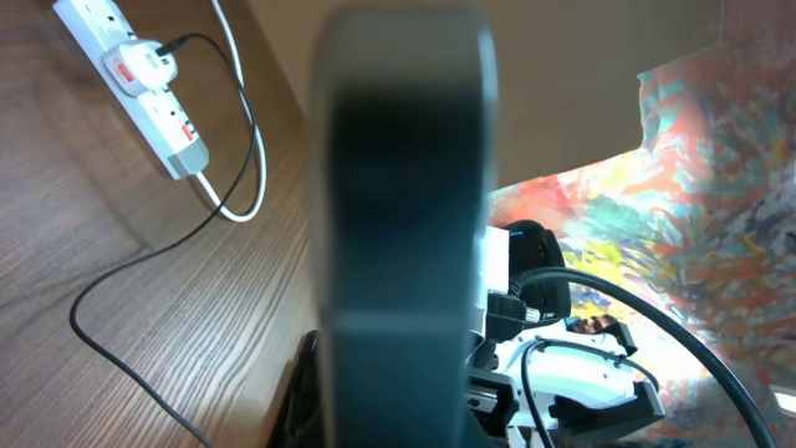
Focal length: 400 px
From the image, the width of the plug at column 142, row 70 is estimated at 5.0cm.
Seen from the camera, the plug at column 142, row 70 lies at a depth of 40.4cm.
